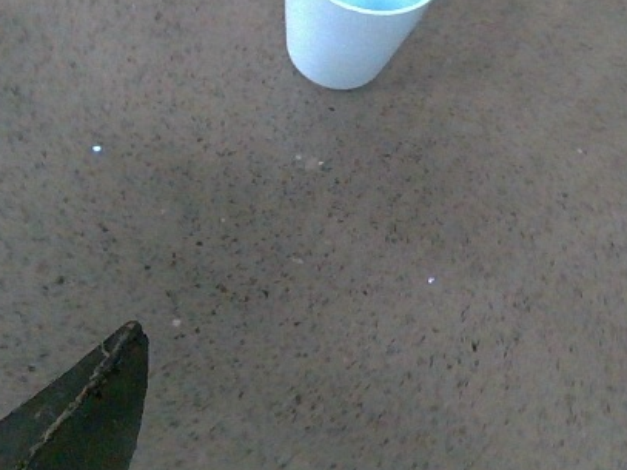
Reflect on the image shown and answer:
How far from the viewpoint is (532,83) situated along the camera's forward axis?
1.182 feet

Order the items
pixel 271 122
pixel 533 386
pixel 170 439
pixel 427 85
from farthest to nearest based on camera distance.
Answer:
pixel 427 85 > pixel 271 122 > pixel 533 386 > pixel 170 439

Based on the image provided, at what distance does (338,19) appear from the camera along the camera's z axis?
10.50 inches

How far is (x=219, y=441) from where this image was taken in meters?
0.269

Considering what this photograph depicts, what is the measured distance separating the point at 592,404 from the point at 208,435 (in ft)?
0.606

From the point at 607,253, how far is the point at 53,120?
0.298 metres

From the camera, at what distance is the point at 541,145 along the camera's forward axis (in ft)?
1.136

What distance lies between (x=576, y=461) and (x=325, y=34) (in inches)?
9.21

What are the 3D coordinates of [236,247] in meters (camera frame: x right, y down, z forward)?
(-0.037, 0.006, 0.297)

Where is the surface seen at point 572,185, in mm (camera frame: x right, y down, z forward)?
(148, -28, 341)

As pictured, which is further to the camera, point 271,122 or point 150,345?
point 271,122

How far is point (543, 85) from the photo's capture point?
1.185ft

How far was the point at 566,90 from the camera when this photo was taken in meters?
0.363

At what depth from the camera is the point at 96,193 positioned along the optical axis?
29.5 centimetres

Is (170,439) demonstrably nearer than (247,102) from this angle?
Yes

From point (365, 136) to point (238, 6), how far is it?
10.5cm

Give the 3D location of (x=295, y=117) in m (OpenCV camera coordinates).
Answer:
(-0.010, -0.063, 0.326)

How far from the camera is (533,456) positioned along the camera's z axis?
287 mm

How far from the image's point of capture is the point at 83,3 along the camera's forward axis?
328 mm

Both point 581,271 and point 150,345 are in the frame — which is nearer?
point 150,345

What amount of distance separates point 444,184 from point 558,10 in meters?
0.161

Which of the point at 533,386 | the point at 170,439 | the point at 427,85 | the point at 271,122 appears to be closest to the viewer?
the point at 170,439

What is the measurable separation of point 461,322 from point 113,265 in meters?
0.167
